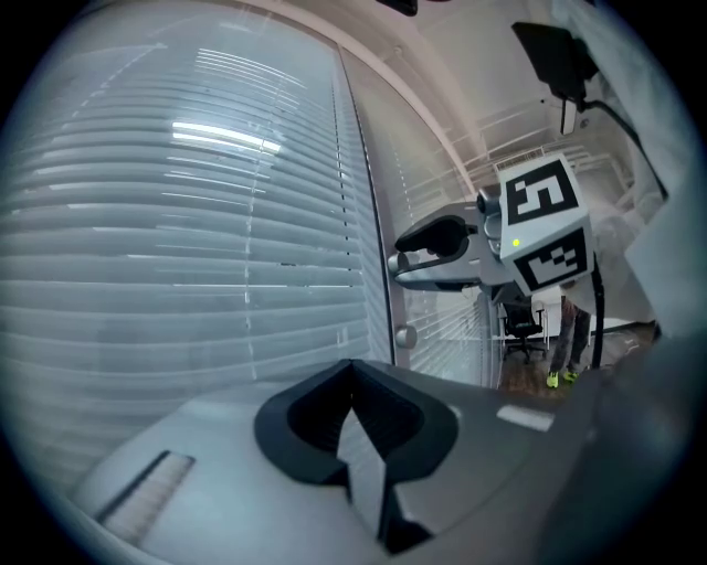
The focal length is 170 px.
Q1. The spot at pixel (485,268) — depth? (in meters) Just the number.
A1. 0.118

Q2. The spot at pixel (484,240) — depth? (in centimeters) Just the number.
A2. 12.3

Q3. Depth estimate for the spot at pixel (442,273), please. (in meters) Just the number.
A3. 0.147

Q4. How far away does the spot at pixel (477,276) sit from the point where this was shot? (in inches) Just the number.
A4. 4.8

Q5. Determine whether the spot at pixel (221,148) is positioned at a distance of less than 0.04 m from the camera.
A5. Nope

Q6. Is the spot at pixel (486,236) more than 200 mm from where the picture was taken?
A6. Nope

